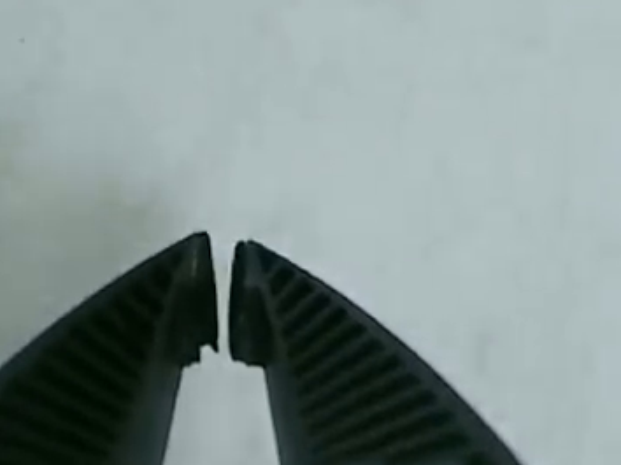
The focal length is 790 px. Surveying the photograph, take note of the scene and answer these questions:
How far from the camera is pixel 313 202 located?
0.160 metres

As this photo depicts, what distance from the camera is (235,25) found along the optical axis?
159 mm

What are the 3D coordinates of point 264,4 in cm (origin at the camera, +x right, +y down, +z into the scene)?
(-1.0, -4.7, 16.0)

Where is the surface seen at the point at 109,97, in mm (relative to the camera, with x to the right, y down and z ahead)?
(-39, -26, 151)

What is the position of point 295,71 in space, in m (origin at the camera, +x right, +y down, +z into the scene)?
(-0.003, -0.033, 0.161)

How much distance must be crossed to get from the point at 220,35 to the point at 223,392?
0.232 feet

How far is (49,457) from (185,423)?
0.219 feet

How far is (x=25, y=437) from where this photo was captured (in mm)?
88

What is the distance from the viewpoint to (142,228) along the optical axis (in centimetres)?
15.0

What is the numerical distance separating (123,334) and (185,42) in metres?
0.073

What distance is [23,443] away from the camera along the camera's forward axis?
0.088 m

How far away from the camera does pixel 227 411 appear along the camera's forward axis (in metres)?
0.153

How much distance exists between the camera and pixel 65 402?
93mm

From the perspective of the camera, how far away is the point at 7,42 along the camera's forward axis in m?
0.149

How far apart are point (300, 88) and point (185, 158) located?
28 mm

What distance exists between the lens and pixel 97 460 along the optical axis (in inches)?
3.42

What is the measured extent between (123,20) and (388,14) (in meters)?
0.055

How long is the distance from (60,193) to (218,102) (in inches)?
1.41
